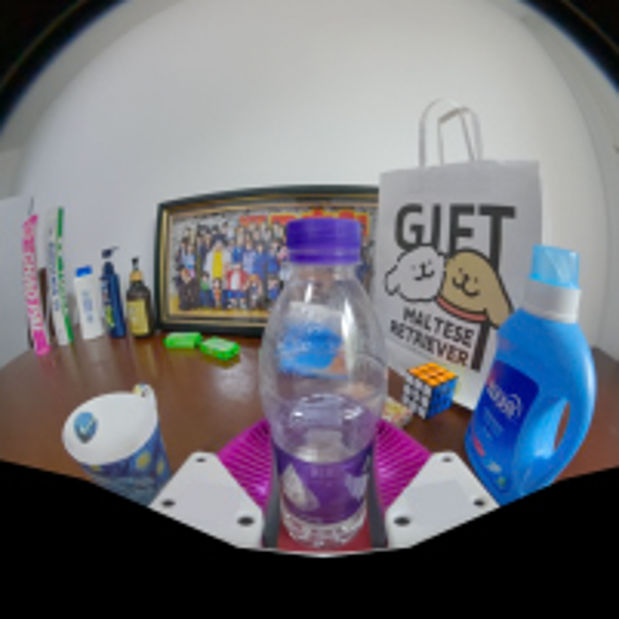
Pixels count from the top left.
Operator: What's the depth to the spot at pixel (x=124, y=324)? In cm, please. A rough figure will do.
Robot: 61 cm
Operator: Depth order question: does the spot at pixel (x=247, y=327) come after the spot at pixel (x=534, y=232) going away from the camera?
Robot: yep
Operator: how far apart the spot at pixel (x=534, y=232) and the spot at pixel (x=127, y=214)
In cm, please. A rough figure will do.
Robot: 97 cm
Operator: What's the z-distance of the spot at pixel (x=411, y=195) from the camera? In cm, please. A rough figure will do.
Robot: 38 cm
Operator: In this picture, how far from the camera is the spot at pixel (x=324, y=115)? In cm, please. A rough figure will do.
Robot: 54 cm
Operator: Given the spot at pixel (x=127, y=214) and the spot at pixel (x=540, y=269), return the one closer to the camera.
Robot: the spot at pixel (x=540, y=269)
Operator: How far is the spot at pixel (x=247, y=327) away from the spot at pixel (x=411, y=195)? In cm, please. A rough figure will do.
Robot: 44 cm
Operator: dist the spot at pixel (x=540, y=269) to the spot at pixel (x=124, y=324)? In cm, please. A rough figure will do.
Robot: 84 cm
